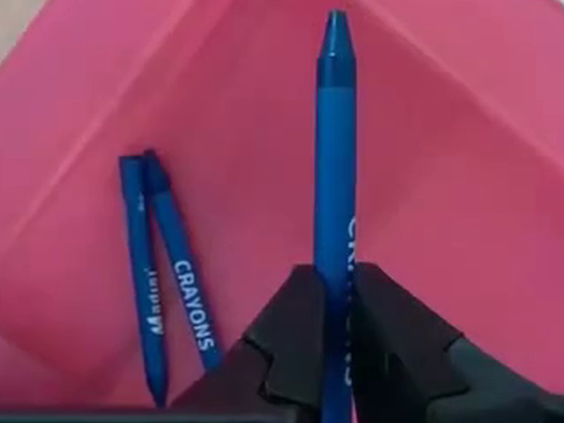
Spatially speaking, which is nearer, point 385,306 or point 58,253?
point 385,306

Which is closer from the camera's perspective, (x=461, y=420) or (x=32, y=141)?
(x=461, y=420)

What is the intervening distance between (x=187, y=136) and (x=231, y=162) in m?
0.02

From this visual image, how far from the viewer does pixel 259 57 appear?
19.3 centimetres

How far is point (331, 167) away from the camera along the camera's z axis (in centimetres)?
9.8

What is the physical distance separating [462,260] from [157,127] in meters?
0.12

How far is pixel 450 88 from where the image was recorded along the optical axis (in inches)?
7.82

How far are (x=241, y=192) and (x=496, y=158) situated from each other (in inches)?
3.62

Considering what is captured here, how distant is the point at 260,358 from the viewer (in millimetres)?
70

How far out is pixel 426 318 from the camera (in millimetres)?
82

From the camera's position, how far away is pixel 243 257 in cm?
20.1

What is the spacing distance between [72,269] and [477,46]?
0.529ft

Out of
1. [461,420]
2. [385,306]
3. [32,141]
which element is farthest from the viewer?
[32,141]

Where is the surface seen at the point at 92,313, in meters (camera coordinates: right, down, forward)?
(-0.066, 0.036, 0.200)

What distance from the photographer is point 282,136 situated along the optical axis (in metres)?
0.20

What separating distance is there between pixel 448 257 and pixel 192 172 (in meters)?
0.10

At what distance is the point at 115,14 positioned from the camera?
188 mm

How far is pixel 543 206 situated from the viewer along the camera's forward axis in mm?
207

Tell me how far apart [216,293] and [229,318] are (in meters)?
0.01

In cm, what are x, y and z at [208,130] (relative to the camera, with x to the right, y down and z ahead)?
(-2.5, -2.8, 19.5)

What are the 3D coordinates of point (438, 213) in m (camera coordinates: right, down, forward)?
(0.056, 0.001, 0.204)

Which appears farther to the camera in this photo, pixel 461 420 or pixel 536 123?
pixel 536 123

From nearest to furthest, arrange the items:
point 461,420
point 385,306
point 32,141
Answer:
1. point 461,420
2. point 385,306
3. point 32,141
